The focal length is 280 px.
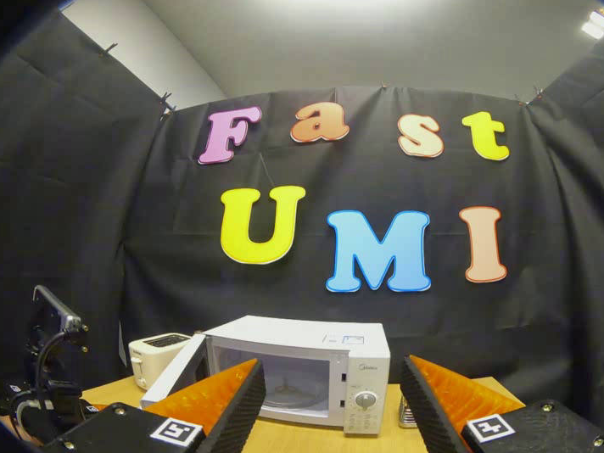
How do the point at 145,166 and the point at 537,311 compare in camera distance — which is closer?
the point at 537,311

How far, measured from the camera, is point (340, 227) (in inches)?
36.07

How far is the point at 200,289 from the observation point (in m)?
0.959

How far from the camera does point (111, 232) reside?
1054 millimetres

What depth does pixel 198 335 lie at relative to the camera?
0.542 meters

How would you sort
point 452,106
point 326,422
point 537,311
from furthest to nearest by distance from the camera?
point 452,106 > point 537,311 > point 326,422

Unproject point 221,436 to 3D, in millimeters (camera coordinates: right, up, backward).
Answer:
(-32, -83, -67)

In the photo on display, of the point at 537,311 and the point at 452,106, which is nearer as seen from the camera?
the point at 537,311

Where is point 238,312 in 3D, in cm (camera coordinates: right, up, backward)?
(-23.3, -34.3, -91.0)

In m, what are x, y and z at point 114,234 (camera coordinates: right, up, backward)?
(-0.889, -0.019, -1.067)

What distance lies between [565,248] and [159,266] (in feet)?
5.234

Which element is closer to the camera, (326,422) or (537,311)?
(326,422)

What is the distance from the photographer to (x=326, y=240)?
3.002 feet

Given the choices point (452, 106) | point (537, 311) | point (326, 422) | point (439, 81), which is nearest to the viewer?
point (326, 422)

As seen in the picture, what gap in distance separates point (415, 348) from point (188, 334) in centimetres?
84.4

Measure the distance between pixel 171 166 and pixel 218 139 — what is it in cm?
26.2

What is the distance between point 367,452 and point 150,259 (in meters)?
1.098

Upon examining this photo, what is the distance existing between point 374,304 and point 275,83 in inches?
96.41

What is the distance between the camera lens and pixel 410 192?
0.903m

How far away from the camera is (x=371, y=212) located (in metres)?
0.910

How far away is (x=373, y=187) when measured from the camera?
932 mm

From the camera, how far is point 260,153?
3.470 ft

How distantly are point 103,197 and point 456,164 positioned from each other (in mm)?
1528
